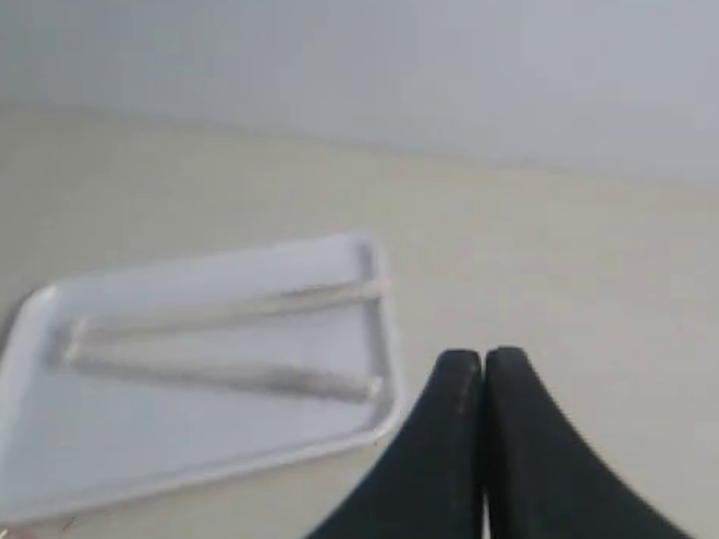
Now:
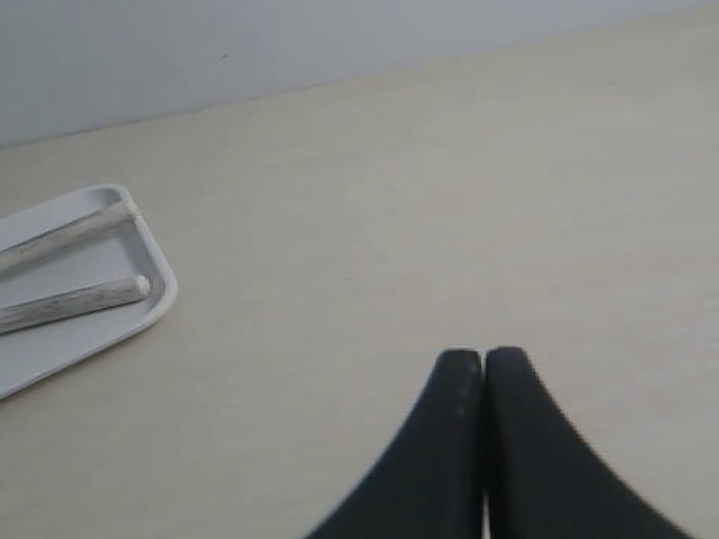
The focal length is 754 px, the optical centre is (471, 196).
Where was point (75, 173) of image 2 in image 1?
[335, 212]
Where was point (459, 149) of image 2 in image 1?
[693, 331]
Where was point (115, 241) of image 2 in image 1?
[359, 317]
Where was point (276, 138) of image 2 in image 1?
[517, 239]
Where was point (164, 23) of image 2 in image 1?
[449, 96]
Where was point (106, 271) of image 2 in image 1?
[346, 353]
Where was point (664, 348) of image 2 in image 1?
out of view
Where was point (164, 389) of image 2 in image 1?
hidden
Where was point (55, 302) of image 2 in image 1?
[302, 378]
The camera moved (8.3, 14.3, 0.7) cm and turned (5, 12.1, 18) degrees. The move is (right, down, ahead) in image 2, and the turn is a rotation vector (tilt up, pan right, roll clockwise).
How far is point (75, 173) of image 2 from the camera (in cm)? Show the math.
Same point in image 1: (335, 212)
Lens distortion: small
With the camera's turn undone = (335, 212) rotated by (-5, -12.1, -18) degrees = (186, 351)
Parallax in y = 351 - 173 = 178 px
Pixels from centre = 351 - 196 = 155 px
Depth = (focal length · move down - pixels from centre · move ahead) / parallax = (754 · 14.3 - 155 · 0.7) / 178 = (10782.2 - 108.5) / 178 = 10673.7 / 178 = 60.0 cm
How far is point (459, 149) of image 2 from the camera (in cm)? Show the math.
Same point in image 1: (693, 331)
Lens distortion: small
With the camera's turn undone = (693, 331) rotated by (-5, -12.1, -18) degrees = (572, 342)
Parallax in y = 342 - 149 = 193 px
Pixels from centre = 342 - 196 = 146 px
Depth = (focal length · move down - pixels from centre · move ahead) / parallax = (754 · 14.3 - 146 · 0.7) / 193 = (10782.2 - 102.2) / 193 = 10680 / 193 = 55.3 cm
